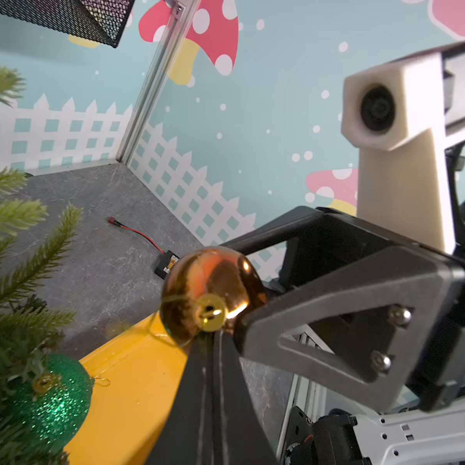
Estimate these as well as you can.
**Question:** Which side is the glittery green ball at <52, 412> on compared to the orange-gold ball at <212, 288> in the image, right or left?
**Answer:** left

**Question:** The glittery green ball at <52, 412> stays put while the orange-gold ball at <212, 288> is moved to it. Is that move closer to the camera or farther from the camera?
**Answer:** farther

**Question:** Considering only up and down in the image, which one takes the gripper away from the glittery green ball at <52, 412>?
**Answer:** up

